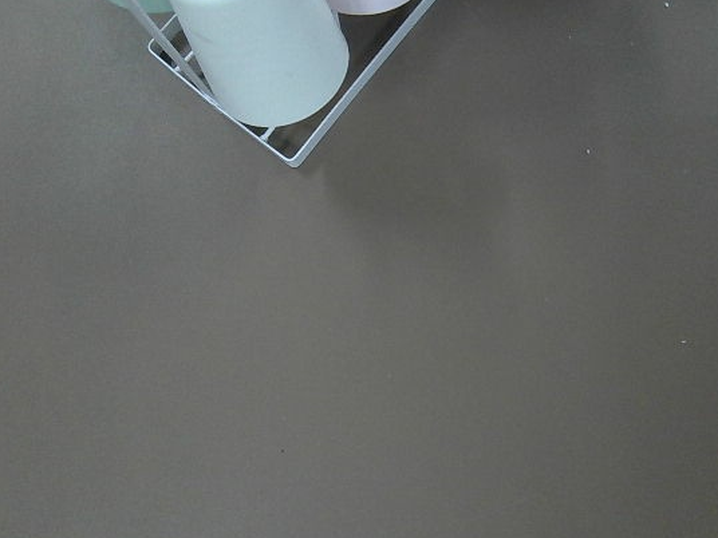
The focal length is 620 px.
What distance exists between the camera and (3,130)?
44.0 cm

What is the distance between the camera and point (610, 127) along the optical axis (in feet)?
1.272

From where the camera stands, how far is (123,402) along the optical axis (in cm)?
40.2

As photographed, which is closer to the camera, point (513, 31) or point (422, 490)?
point (422, 490)

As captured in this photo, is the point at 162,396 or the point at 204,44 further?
the point at 162,396

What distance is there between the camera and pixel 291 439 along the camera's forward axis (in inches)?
15.18

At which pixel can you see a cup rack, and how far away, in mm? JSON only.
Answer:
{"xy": [295, 161], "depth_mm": 402}

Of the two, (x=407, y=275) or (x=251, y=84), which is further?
(x=407, y=275)

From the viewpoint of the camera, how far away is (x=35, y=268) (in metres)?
0.423

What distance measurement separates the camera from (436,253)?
0.390m

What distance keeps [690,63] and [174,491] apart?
42.0 centimetres

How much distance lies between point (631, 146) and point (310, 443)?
0.272 meters

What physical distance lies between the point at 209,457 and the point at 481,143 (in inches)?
10.29

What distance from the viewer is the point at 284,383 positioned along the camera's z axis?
391 mm

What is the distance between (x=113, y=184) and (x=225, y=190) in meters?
0.079

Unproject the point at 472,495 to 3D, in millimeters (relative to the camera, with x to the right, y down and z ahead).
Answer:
(67, 134, 368)

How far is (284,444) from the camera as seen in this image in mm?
386

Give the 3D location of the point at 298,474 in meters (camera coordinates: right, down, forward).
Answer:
(-0.037, 0.126, 0.382)
